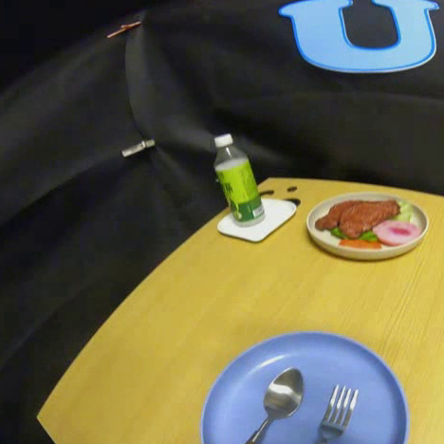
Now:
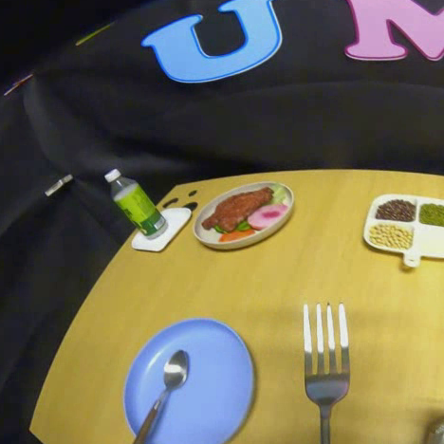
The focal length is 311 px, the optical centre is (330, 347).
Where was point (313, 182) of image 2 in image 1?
[438, 207]
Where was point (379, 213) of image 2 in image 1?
out of view
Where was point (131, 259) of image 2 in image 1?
[215, 244]
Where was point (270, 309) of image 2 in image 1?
[411, 339]
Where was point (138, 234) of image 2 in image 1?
[227, 218]
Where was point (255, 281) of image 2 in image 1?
[391, 301]
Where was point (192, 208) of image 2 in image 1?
[295, 203]
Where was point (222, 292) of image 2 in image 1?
[348, 306]
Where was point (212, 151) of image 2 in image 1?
[325, 149]
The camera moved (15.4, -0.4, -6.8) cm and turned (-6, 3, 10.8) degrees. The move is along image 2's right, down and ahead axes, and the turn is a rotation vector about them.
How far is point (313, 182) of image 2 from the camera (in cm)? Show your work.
In image 1: (438, 207)
Lens distortion: too large to triangulate
Depth: about 58.4 cm
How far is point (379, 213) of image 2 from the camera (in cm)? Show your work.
In image 1: out of view, so can't triangulate
Depth: about 47.5 cm
